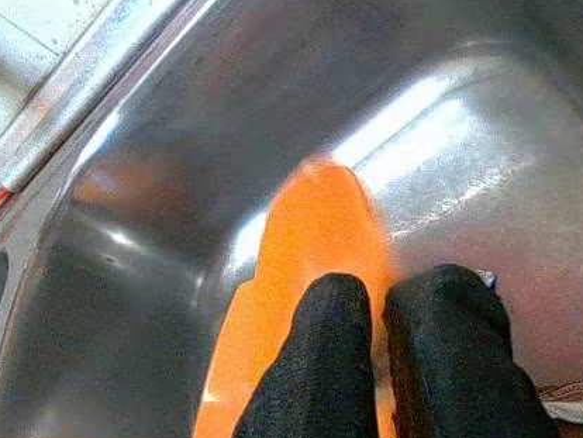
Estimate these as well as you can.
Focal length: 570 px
Between the spot at pixel x=141, y=2 and the spot at pixel x=511, y=173, the one more in the foreground is the spot at pixel x=511, y=173.
Relative to the camera, the spot at pixel x=111, y=73 sits at a depth of 0.427 m.
The 3D distance between the spot at pixel x=165, y=176 and the spot at pixel x=511, y=173 comes to 0.237 m.
From where the picture was taken, the spot at pixel x=165, y=176 is about 0.415 m away.
The Euclidean distance from the spot at pixel x=141, y=2 to the spot at pixel x=154, y=228 measures 0.161 m.
A string stretched from the spot at pixel x=211, y=210 to the spot at pixel x=111, y=73 would measure 0.122 m.
The photo places the spot at pixel x=472, y=99 at a depth of 0.355 m.
